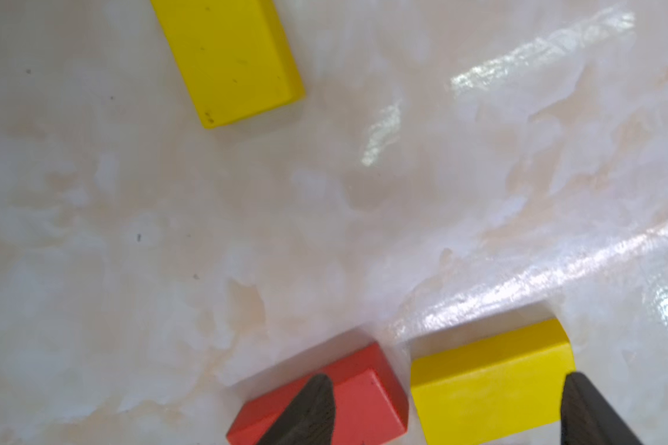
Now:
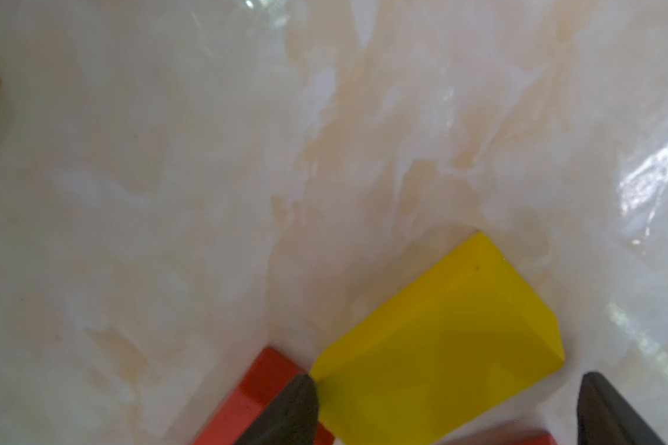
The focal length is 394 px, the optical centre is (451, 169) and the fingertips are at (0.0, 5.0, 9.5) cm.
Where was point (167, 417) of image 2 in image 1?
[246, 371]
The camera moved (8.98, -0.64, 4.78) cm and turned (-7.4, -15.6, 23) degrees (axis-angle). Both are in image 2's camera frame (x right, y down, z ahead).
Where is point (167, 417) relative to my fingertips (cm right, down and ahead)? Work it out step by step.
Same point in image 1: (246, 371)
Lens distortion: small
Without the rotation = (246, 371) rotated by (7.4, 15.6, -23) degrees = (445, 335)
Parallax in x = 445 - 167 = 278 px
Pixels from centre = 445 - 451 = -6 px
Depth = (focal length · move right - pixels from centre · move ahead) / parallax = (394 · 8.98 - (-6) · 4.78) / 278 = (3538.12 - (-28.68)) / 278 = 3566.8 / 278 = 12.8 cm
Right of the camera ≈ -9.2 cm
Down from the camera ≈ 7.6 cm
Offset = (right, down, depth) - fingertips = (-9.2, 7.6, 12.8) - (0.0, 5.0, 9.5) = (-9.2, 2.6, 3.3) cm
Is that point where the fingertips would close? no
